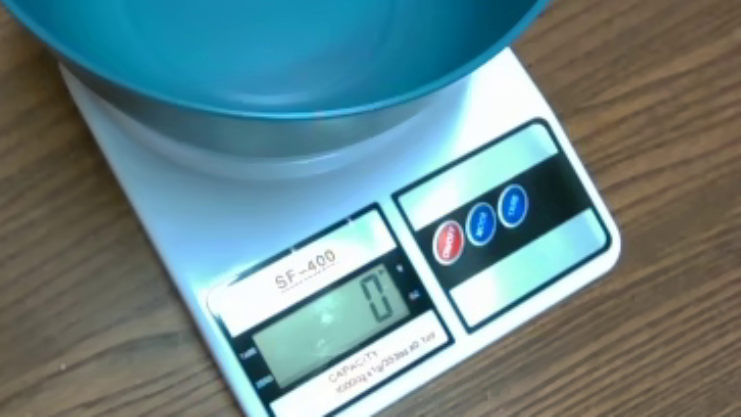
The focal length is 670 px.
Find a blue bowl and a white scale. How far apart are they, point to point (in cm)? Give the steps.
Blue bowl: pixel (260, 15), depth ≈ 22.5 cm
White scale: pixel (370, 256), depth ≈ 22.8 cm
Gap in the image plane ≈ 9.0 cm
Depth gap = 22.8 - 22.5 = 0.3 cm
Distance = √(gap in the image plane² + depth gap²) = √(9.0² + 0.3²) = 9.0 cm
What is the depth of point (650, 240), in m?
0.263
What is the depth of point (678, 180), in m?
0.271
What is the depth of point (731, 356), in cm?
25.6
